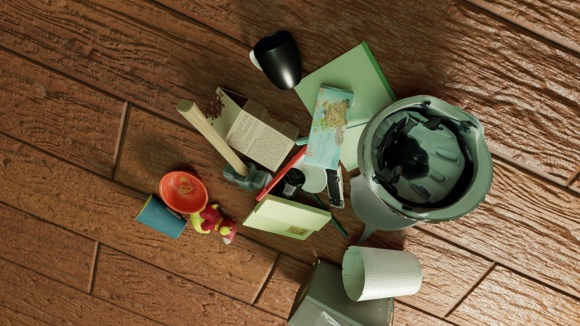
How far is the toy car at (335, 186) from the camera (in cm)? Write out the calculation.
Edges: (338, 165), (342, 208)
Real span: about 10.4 cm
Span in pixels = sqrt((342 - 338)^2 + (208 - 165)^2) = 43 px
Focal length: about 420 px
Distance from the camera = focal length * real span / span in pixels = 420 * 10.4 / 43 = 101.6 cm
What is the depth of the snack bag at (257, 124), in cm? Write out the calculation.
Edges: (209, 103), (290, 151)
Real span: about 21.4 cm
Span in pixels = sqrt((290 - 209)^2 + (151 - 103)^2) = 94 px
Distance from the camera = focal length * real span / span in pixels = 420 * 21.4 / 94 = 95.6 cm
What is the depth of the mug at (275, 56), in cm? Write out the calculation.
Edges: (281, 30), (281, 90)
Real span: about 12.4 cm
Span in pixels = 90 - 30 = 60 px
Distance from the camera = focal length * real span / span in pixels = 420 * 12.4 / 60 = 86.8 cm
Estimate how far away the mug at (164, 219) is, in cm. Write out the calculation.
Edges: (142, 206), (182, 231)
Real span: about 12.8 cm
Span in pixels = sqrt((182 - 142)^2 + (231 - 206)^2) = 47 px
Distance from the camera = focal length * real span / span in pixels = 420 * 12.8 / 47 = 114.4 cm
